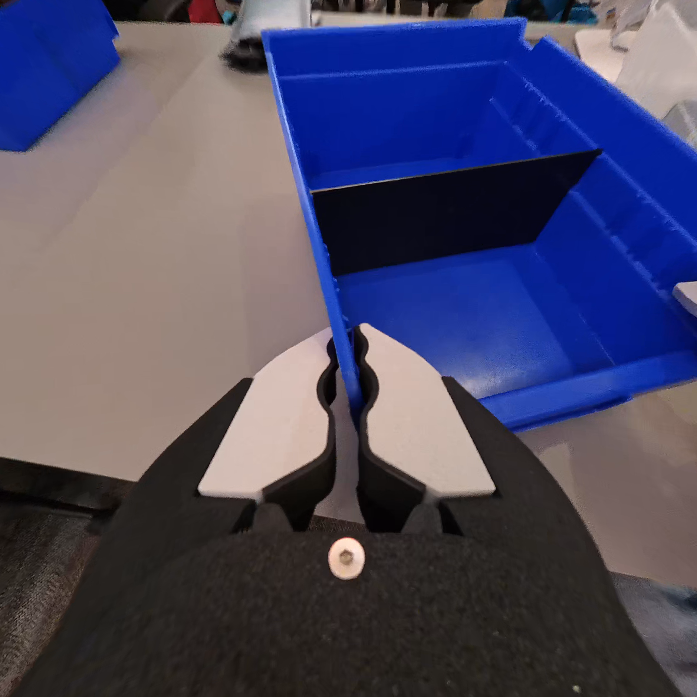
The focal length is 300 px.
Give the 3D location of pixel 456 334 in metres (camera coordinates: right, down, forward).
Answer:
(0.081, -0.010, 0.221)

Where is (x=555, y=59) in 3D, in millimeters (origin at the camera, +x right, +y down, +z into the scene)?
(151, -209, 217)

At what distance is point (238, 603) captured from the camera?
0.044 metres

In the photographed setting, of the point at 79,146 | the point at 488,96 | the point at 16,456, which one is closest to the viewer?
the point at 16,456

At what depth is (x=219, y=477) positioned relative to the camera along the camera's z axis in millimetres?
66

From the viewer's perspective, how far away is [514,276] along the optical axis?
0.244 meters

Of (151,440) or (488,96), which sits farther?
(488,96)

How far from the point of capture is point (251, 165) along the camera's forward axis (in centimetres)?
33.8

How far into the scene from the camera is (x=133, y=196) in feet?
1.050

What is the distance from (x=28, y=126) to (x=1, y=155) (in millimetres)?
53

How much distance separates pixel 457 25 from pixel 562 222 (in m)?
0.171

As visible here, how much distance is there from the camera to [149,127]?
38.0cm

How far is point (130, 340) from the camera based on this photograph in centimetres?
24.0

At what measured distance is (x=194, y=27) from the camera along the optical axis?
0.569m

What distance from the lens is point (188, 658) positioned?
0.128 ft

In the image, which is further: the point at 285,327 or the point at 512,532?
the point at 285,327

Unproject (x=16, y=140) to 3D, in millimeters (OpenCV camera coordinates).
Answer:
(-423, -265, 390)

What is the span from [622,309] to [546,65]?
7.49 inches

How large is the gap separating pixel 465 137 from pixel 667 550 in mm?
357

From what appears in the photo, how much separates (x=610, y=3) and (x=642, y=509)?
262.3 centimetres

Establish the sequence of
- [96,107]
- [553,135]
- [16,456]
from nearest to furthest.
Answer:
[16,456] → [553,135] → [96,107]

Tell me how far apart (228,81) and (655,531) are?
0.646 meters
